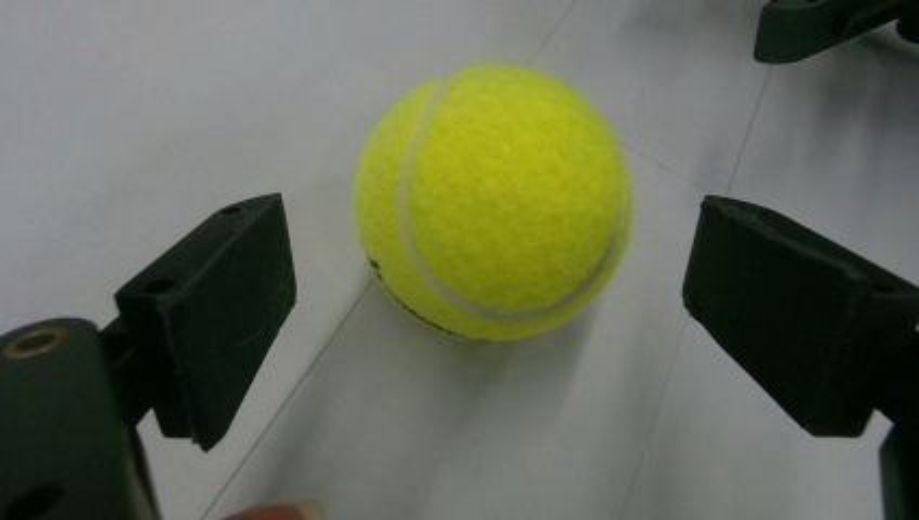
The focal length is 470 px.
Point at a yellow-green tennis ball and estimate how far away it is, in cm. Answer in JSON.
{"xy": [493, 193], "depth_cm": 8.9}
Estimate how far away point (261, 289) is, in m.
0.084
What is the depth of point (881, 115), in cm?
22.0
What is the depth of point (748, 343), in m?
0.082
